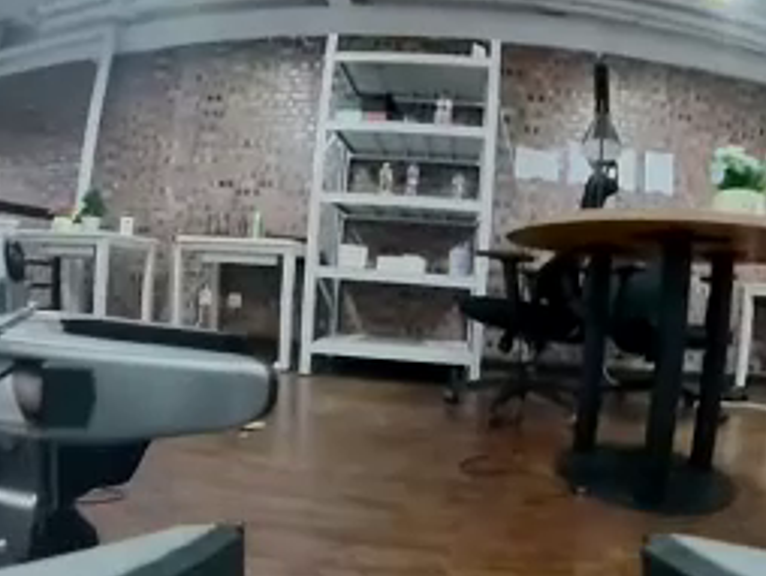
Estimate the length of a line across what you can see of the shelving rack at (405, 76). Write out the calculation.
Real size ≈ 97.2 cm
Opposite edges: (313, 201), (490, 214)
Apparent size = sqrt((490 - 313)^2 + (214 - 201)^2) = 177 px
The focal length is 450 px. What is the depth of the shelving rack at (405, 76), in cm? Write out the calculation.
Distance from the camera = focal length * real size / apparent size = 450 * 97.2 / 177 = 247.1 cm
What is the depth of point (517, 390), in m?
1.926
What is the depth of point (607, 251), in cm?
144.5
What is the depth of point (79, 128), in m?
3.015
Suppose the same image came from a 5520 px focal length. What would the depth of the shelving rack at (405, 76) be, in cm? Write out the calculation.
Distance from the camera = focal length * real size / apparent size = 5520 * 97.2 / 177 = 3031.3 cm
